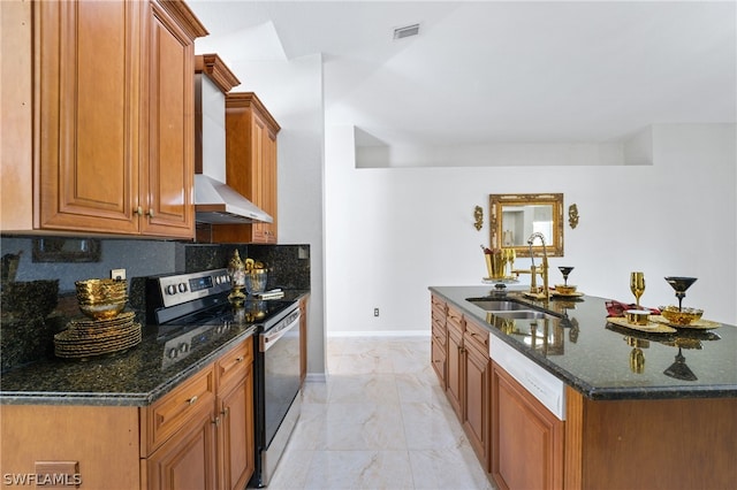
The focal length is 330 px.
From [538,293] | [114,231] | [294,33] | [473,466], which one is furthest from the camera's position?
[294,33]

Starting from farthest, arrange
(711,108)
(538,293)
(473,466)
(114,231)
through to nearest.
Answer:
(711,108) → (538,293) → (473,466) → (114,231)

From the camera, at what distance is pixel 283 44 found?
285cm

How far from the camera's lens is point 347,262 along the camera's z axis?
15.3 ft

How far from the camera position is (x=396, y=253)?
468cm

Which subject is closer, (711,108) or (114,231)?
(114,231)

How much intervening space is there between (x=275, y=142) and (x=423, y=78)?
1.70 metres

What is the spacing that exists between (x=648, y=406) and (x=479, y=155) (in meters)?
4.71

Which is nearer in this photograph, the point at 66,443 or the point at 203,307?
the point at 66,443

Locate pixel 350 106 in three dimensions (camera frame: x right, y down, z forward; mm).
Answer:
(-220, -1713, 4035)

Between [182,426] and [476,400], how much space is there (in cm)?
147

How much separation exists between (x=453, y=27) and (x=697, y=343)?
2.71 metres

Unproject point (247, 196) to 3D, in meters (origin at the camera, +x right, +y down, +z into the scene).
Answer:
(-0.94, -0.38, 2.52)

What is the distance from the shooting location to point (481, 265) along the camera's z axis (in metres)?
4.68

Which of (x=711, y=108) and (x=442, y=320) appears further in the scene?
(x=711, y=108)

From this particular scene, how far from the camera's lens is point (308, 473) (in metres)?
1.83

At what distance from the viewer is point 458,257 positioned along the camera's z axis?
4.69 m

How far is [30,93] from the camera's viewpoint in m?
0.85

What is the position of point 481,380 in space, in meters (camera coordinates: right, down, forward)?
(0.60, 0.71, 1.72)

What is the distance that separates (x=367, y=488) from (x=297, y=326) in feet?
3.57

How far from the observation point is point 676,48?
3.11 metres

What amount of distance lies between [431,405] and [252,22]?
332 centimetres

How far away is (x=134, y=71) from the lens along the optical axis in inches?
47.2
